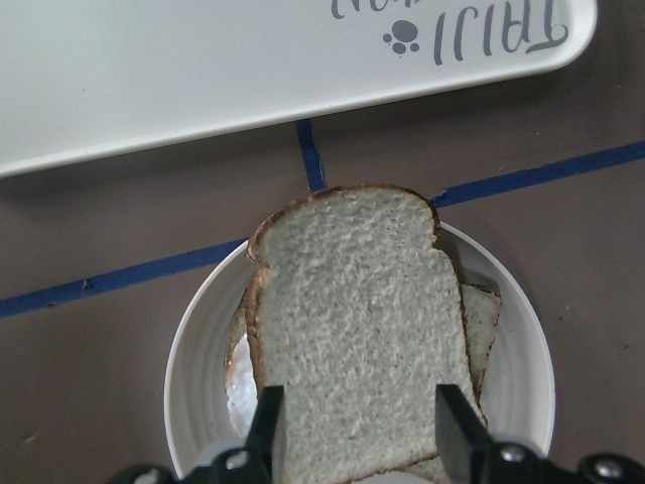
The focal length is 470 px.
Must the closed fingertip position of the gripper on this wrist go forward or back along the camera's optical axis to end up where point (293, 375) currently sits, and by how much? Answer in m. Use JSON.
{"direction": "forward", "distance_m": 0.052}

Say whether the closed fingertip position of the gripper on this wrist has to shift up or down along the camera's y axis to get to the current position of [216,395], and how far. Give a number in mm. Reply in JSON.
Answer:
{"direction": "down", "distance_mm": 25}

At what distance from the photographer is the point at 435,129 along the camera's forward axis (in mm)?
270

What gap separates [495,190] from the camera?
270mm

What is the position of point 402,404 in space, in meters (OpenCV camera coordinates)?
(0.037, 0.078, 0.224)

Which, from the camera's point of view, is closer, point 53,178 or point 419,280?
point 419,280

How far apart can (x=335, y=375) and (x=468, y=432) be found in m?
0.10

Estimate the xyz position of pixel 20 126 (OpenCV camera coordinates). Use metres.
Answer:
(-0.170, -0.065, 0.261)

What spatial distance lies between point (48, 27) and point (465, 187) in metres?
0.25

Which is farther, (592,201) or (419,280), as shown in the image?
(592,201)

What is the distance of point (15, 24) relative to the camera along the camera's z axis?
0.26 m

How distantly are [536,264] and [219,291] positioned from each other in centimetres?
17.9

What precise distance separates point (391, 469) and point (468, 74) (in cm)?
21.6

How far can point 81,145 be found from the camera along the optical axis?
0.26 metres

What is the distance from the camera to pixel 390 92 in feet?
0.87

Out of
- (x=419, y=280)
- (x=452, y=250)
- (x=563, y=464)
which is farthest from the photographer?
(x=563, y=464)

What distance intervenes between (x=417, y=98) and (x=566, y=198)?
4.08 inches

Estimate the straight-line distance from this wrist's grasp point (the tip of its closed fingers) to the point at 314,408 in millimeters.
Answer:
59

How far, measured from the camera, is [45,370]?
0.26m

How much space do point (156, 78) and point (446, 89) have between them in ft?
0.54

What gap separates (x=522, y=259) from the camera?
0.27 m

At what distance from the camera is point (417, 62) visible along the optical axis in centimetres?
26.8

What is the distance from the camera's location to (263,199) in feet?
0.87

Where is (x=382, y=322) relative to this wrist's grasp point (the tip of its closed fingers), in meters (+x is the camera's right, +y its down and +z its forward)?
(0.016, -0.020, 0.061)

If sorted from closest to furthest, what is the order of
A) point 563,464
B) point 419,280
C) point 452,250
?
point 419,280
point 452,250
point 563,464

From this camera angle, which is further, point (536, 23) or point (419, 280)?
point (536, 23)

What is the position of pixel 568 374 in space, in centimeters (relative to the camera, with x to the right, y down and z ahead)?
(14.0, 7.6, 26.8)
